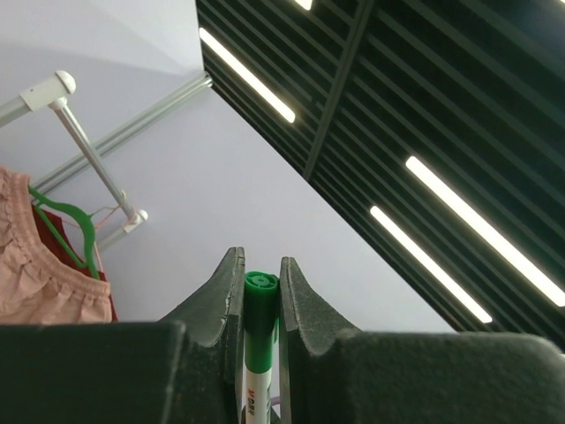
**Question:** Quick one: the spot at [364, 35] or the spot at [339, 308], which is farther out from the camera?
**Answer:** spot at [364, 35]

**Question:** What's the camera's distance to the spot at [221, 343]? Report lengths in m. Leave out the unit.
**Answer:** 0.06

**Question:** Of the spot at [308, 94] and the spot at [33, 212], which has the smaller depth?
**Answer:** spot at [33, 212]

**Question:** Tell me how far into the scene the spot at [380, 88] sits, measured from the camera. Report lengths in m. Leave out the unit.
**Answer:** 2.16

